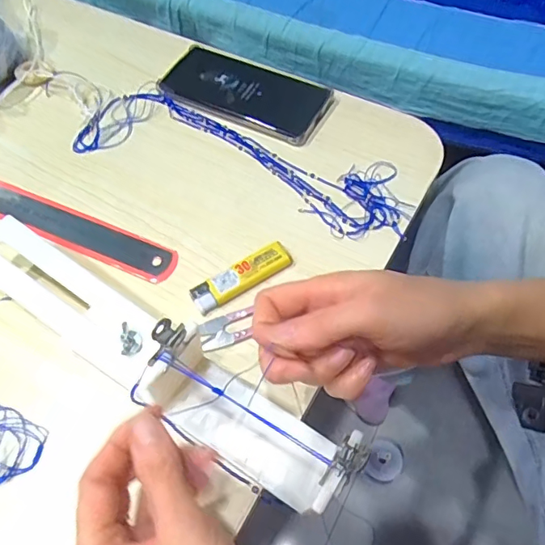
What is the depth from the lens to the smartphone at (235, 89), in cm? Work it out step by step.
Edges: (174, 64), (322, 119)
Real size across the view ≈ 15.7 cm
Apparent size = √((322 − 174)² + (119 − 64)²) = 158 px
Focal length ≈ 490 px
Distance from the camera = focal length × real size / apparent size = 490 × 15.7 / 158 = 48.7 cm
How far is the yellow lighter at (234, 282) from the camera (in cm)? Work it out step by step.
Edges: (194, 304), (287, 250)
Real size across the view ≈ 8.3 cm
Apparent size = √((287 − 194)² + (304 − 250)²) = 108 px
Distance from the camera = focal length × real size / apparent size = 490 × 8.3 / 108 = 37.7 cm
